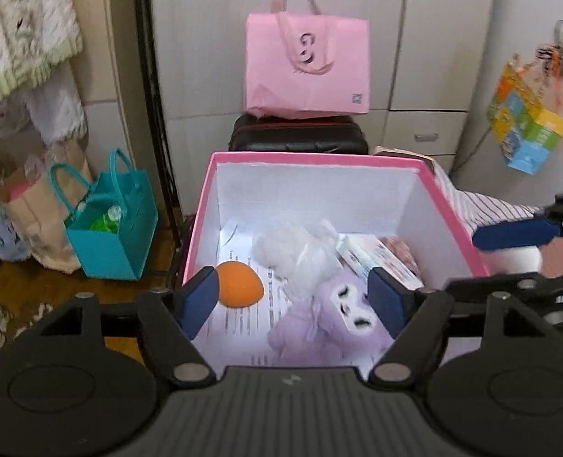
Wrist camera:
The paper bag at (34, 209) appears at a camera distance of 76.4 cm.
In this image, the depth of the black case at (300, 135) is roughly 82.6 cm.
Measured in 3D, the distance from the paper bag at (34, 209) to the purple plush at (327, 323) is 88.2 cm.
